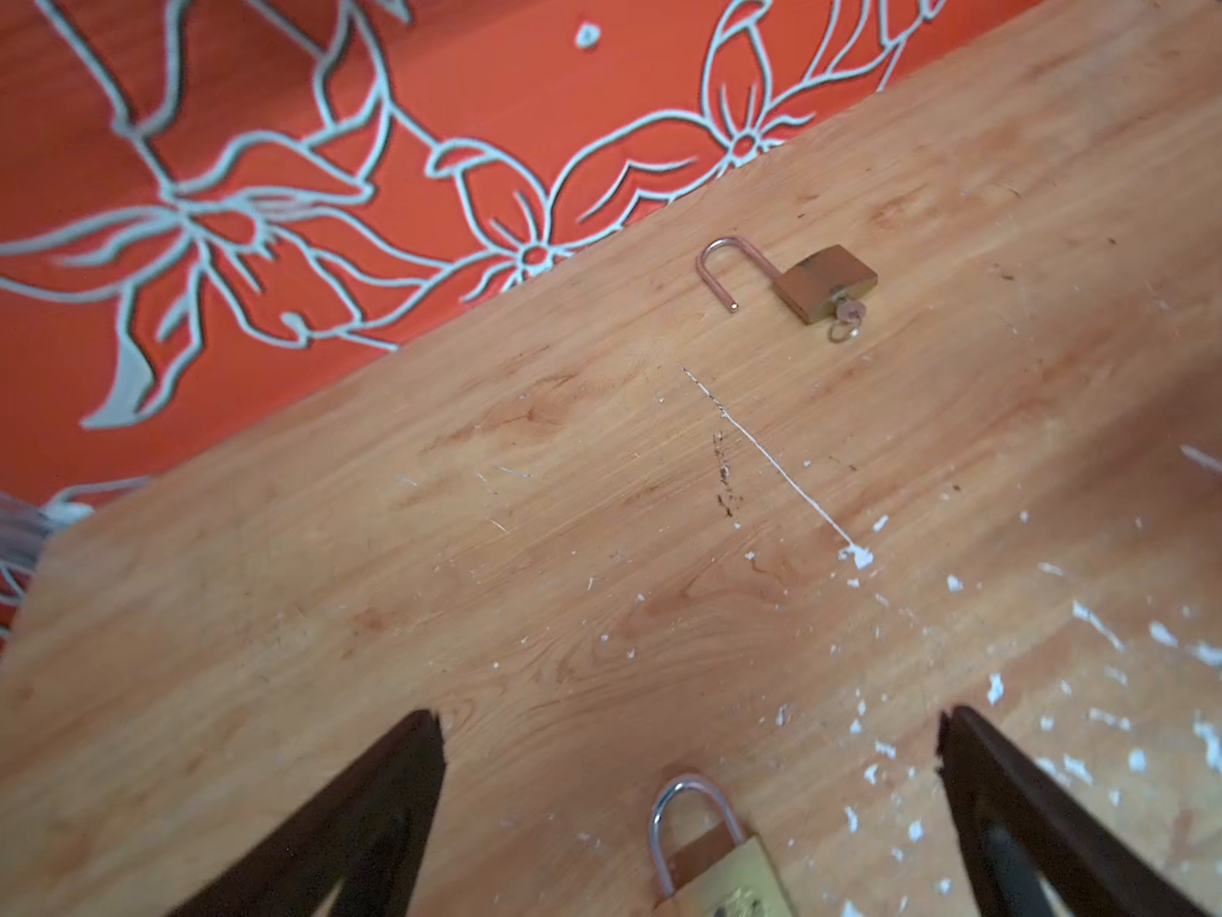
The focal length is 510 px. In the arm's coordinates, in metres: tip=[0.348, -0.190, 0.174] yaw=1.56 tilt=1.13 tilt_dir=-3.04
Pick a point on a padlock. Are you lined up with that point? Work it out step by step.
Padlock: at (734, 883)
Where the gripper would land if it went straight down: (774, 808)
Error right in the picture: about -0.016 m
Error up in the picture: about -0.023 m
Picture right, in the arm's axes = (cos(yaw), sin(yaw)) = (cos(1.56), sin(1.56)) = (0.011, 1.000)
Picture up, in the arm's axes = (-sin(yaw), cos(yaw)) = (-1.000, 0.011)
Move = error right * picture right + error up * picture up = -0.016 * (0.011, 1.000) + (-0.023) * (-1.000, 0.011) = (0.023, -0.016) m
Target = tip + move = (0.348, -0.190) + (0.023, -0.016) = (0.371, -0.206) m
Length of the move = sqrt(0.023^2 + (-0.016)^2) = 0.028 m
Lined up (within 0.02 m)? 0.028 >= 0.02, so no
